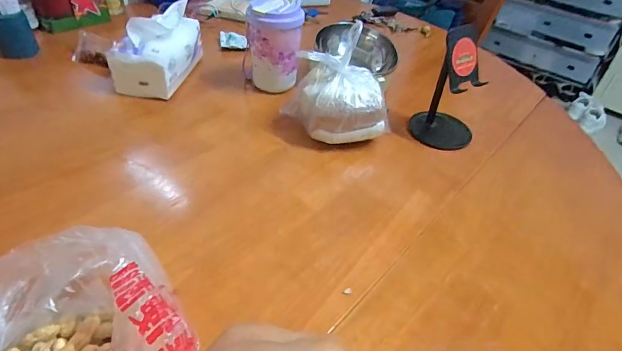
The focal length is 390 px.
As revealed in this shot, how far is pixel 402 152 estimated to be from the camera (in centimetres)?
57.3

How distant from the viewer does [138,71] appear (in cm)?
60.8

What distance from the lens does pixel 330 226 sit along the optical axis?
1.462 ft

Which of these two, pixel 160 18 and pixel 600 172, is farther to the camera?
pixel 160 18

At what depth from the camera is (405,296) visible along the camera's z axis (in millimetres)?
388

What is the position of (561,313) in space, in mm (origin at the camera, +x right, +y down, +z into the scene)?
(250, 138, 391)

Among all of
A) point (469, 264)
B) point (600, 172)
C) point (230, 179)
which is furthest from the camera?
point (600, 172)

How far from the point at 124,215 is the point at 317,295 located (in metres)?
0.235

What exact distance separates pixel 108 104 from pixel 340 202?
404mm

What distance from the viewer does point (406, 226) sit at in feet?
1.509

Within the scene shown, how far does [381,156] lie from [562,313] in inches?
11.02

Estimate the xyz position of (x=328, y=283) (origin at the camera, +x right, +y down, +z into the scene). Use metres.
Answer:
(0.018, 0.109, 0.391)

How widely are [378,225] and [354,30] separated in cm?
27.9

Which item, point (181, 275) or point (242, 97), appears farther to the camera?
point (242, 97)

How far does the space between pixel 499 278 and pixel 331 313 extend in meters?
0.189

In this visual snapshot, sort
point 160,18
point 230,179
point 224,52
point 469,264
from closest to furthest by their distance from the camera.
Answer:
point 469,264, point 230,179, point 160,18, point 224,52

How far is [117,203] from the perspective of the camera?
0.447 m

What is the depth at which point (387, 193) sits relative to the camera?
1.647ft

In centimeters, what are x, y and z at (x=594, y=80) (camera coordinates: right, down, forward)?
(163.7, -54.8, 226.1)

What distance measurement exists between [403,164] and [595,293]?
0.260m

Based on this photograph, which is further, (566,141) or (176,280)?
(566,141)

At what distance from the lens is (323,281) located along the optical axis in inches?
15.45

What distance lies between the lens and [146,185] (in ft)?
1.541
